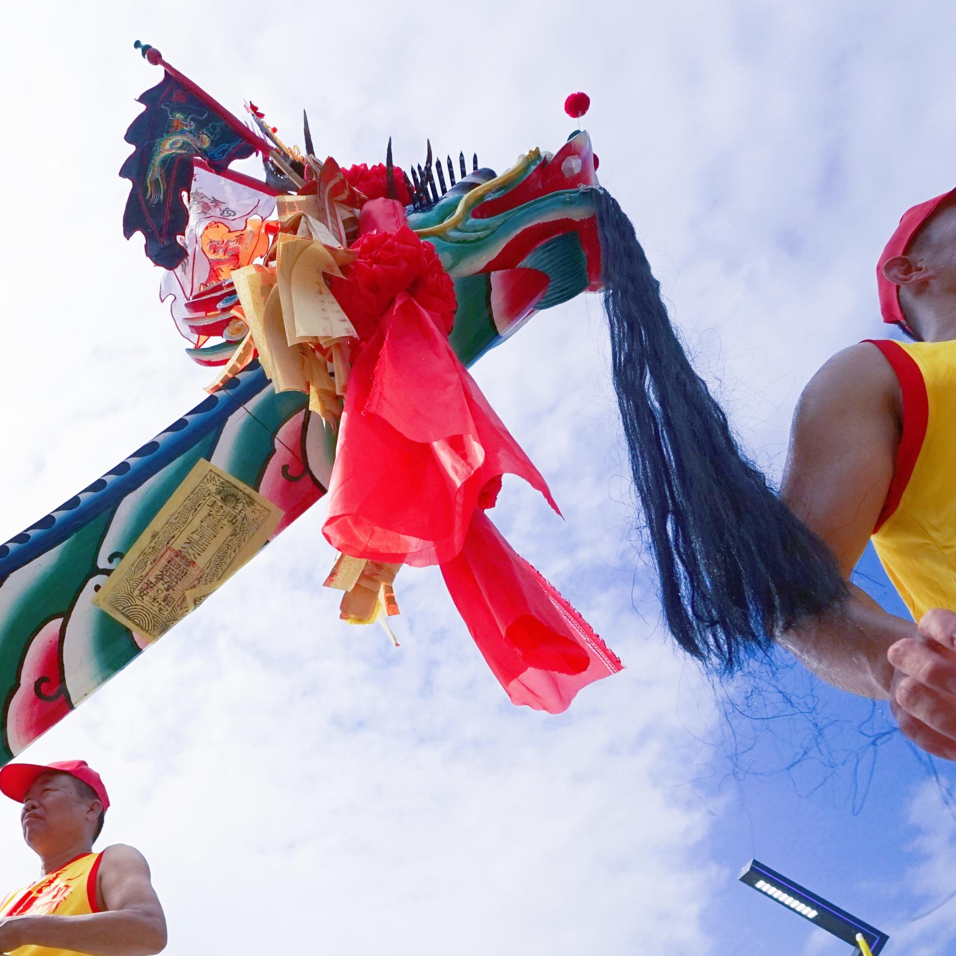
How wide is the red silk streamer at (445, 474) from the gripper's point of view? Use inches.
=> I'd estimate 13.2 in.
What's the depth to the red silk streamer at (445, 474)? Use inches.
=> It's about 82.3 in away.
